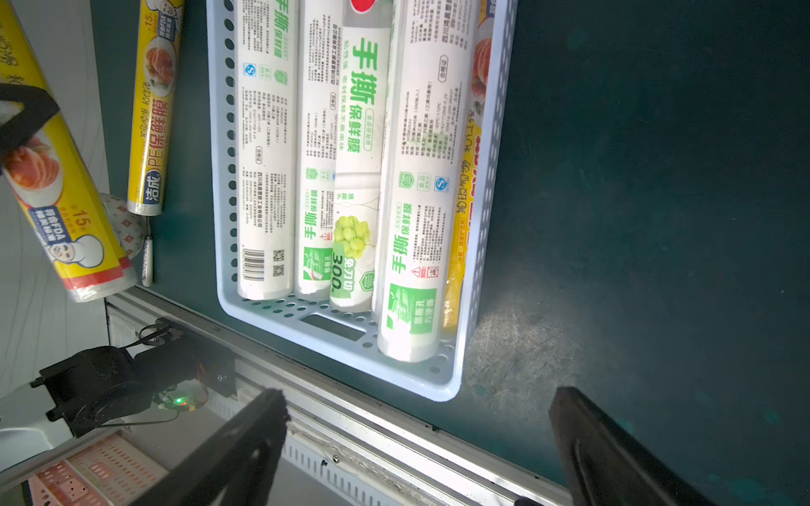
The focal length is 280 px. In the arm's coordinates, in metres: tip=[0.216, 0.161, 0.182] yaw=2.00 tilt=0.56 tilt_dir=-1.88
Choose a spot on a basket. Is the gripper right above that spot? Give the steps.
Basket: pixel (338, 334)
Going straight down, the gripper lands at: (474, 320)
Offset right in the image ≈ -0.122 m
Offset up in the image ≈ -0.036 m
Image right, in the arm's axes = (cos(yaw), sin(yaw)) = (cos(2.00), sin(2.00)) = (-0.416, 0.909)
Image up, in the arm's axes = (-sin(yaw), cos(yaw)) = (-0.909, -0.416)
Move = offset right × image right + offset up × image up = -0.122 × (-0.416, 0.909) + (-0.036) × (-0.909, -0.416) = (0.083, -0.096) m
Goal = tip + move = (0.216, 0.161) + (0.083, -0.096) = (0.299, 0.065) m
Distance to move = √(0.083² + (-0.096)²) = 0.127 m
Lined up (within 0.02 m)? 0.127 ≥ 0.02, so no
